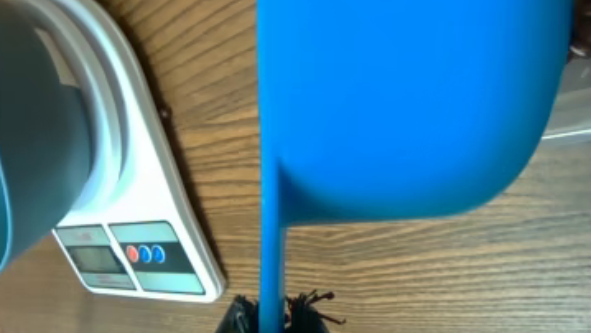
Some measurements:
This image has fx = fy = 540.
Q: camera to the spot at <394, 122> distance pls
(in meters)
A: About 0.086 meters from the camera.
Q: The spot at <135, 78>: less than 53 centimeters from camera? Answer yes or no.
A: yes
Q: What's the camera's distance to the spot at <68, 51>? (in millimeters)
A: Looks like 284 millimeters.
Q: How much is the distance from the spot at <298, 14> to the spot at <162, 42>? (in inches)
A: The distance is about 9.3 inches.
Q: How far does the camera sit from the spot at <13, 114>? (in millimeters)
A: Looks like 243 millimeters.
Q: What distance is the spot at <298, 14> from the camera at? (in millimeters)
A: Estimated at 81 millimeters.
